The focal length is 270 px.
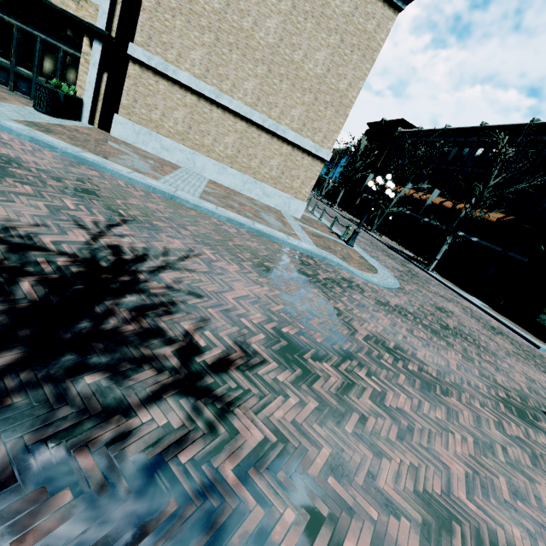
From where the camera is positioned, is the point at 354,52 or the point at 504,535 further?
the point at 354,52

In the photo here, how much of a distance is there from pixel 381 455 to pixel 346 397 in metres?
0.70

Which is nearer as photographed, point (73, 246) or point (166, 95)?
point (73, 246)

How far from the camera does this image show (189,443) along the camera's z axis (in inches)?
81.8

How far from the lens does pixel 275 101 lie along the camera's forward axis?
12.1 m

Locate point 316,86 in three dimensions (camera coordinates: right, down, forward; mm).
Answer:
(1905, -8242, 12070)

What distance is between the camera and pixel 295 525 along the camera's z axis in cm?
191

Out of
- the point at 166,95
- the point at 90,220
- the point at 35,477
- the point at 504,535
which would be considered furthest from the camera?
the point at 166,95

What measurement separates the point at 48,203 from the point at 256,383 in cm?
436

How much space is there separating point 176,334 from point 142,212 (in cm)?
384

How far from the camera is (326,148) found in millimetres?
13242

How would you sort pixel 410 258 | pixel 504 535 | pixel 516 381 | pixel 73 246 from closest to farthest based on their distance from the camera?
pixel 504 535
pixel 73 246
pixel 516 381
pixel 410 258

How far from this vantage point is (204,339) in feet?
10.4

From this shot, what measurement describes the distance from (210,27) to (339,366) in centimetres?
1336

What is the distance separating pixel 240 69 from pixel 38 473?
13.8 m

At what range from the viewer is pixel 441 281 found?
17.8 meters

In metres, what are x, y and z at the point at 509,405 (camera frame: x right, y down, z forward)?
(4.63, 2.60, 5.34)

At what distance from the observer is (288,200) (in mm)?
13977

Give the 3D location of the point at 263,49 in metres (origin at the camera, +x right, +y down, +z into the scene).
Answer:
(-0.40, -9.19, 11.25)

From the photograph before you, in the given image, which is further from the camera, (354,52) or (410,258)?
(410,258)

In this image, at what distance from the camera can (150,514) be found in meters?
1.62

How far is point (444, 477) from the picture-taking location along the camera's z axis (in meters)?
2.92

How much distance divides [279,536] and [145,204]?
6376 mm
